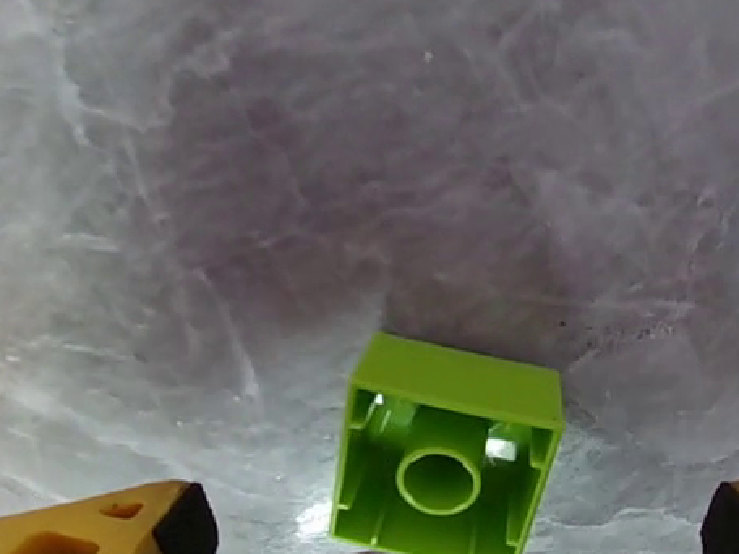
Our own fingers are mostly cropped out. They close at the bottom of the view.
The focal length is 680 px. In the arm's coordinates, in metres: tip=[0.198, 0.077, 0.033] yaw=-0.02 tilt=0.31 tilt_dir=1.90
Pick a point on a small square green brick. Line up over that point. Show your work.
Small square green brick: at (449, 477)
Going straight down, the gripper lands at: (472, 494)
Offset right in the image ≈ -0.004 m
Offset up in the image ≈ 0.000 m
Image right, in the arm's axes = (cos(yaw), sin(yaw)) = (cos(-0.02), sin(-0.02)) = (1.000, -0.020)
Image up, in the arm's axes = (-sin(yaw), cos(yaw)) = (0.020, 1.000)
Move = offset right · image right + offset up · image up = -0.004 · (1.000, -0.020) + 0.000 · (0.020, 1.000) = (-0.004, 0.000) m
Target = tip + move = (0.198, 0.077) + (-0.004, 0.000) = (0.194, 0.077) m
Length of the move = √((-0.004)² + 0.000²) = 0.004 m
Lined up to begin with (within 0.02 m)? 0.004 < 0.02, so yes
